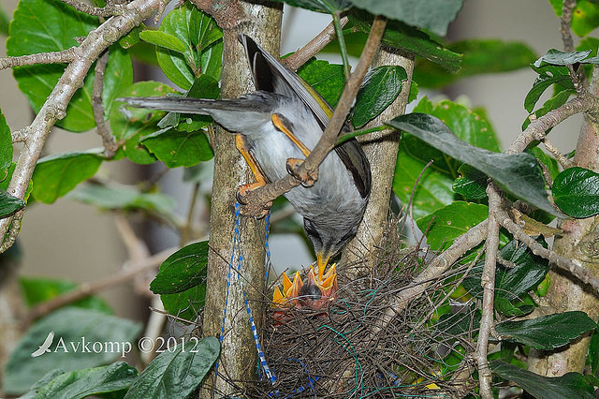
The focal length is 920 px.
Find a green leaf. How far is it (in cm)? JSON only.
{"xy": [485, 160], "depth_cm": 58.7}
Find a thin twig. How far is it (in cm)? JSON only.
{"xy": [327, 136], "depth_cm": 61.1}
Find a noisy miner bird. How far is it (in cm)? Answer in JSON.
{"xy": [284, 147], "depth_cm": 79.3}
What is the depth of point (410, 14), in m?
0.544
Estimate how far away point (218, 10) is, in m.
0.694
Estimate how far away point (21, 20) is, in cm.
85.1
